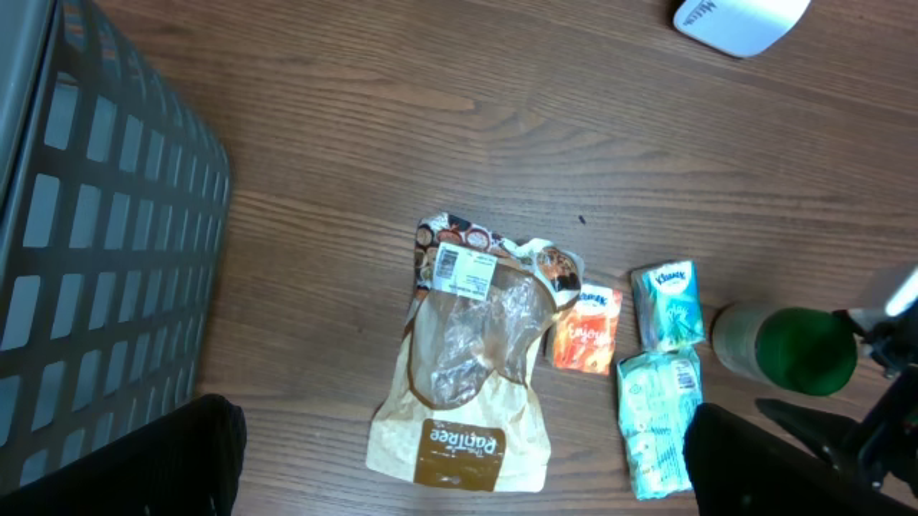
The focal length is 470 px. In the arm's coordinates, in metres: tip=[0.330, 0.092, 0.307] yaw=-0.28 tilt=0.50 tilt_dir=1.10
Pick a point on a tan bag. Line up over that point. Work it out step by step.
Tan bag: pixel (456, 430)
Going straight down, the gripper lands at: (421, 311)
Offset right in the image ≈ 0.029 m
Offset up in the image ≈ -0.095 m
Image right, in the arm's axes = (cos(yaw), sin(yaw)) = (cos(-0.28), sin(-0.28)) = (0.961, -0.276)
Image up, in the arm's axes = (-sin(yaw), cos(yaw)) = (0.276, 0.961)
Move = offset right × image right + offset up × image up = 0.029 × (0.961, -0.276) + (-0.095) × (0.276, 0.961) = (0.002, -0.099) m
New position = tip + move = (0.330, 0.092) + (0.002, -0.099) = (0.332, -0.007) m
Length of the move = √(0.002² + (-0.099)²) = 0.099 m
Already lined up (within 0.02 m)? 0.099 ≥ 0.02, so no
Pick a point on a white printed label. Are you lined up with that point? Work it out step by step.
White printed label: pixel (464, 270)
Going straight down, the gripper lands at: (421, 311)
Offset right in the image ≈ 0.034 m
Offset up in the image ≈ 0.035 m
Image right, in the arm's axes = (cos(yaw), sin(yaw)) = (cos(-0.28), sin(-0.28)) = (0.961, -0.276)
Image up, in the arm's axes = (-sin(yaw), cos(yaw)) = (0.276, 0.961)
Move = offset right × image right + offset up × image up = 0.034 × (0.961, -0.276) + 0.035 × (0.276, 0.961) = (0.042, 0.024) m
New position = tip + move = (0.330, 0.092) + (0.042, 0.024) = (0.372, 0.116) m
Length of the move = √(0.042² + 0.024²) = 0.048 m
Lined up (within 0.02 m)? 0.048 ≥ 0.02, so no
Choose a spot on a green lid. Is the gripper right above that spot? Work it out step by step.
Green lid: pixel (808, 346)
Going straight down, the gripper lands at: (421, 311)
Offset right in the image ≈ 0.291 m
Offset up in the image ≈ -0.020 m
Image right, in the arm's axes = (cos(yaw), sin(yaw)) = (cos(-0.28), sin(-0.28)) = (0.961, -0.276)
Image up, in the arm's axes = (-sin(yaw), cos(yaw)) = (0.276, 0.961)
Move = offset right × image right + offset up × image up = 0.291 × (0.961, -0.276) + (-0.020) × (0.276, 0.961) = (0.274, -0.100) m
New position = tip + move = (0.330, 0.092) + (0.274, -0.100) = (0.604, -0.008) m
Length of the move = √(0.274² + (-0.100)²) = 0.292 m
Lined up (within 0.02 m)? 0.292 ≥ 0.02, so no
